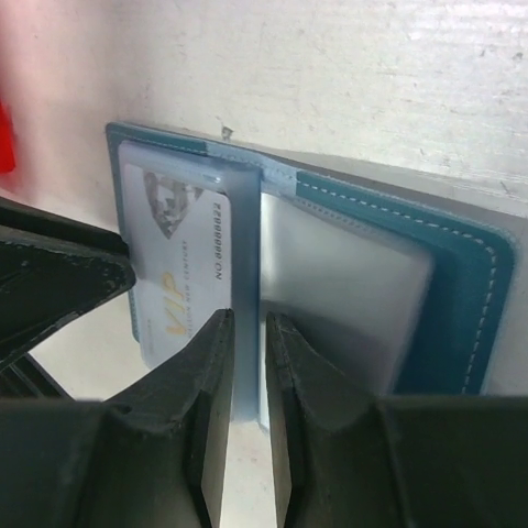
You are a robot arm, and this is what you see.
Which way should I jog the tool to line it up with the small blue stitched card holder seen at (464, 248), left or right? right
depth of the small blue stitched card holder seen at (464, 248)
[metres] 0.105
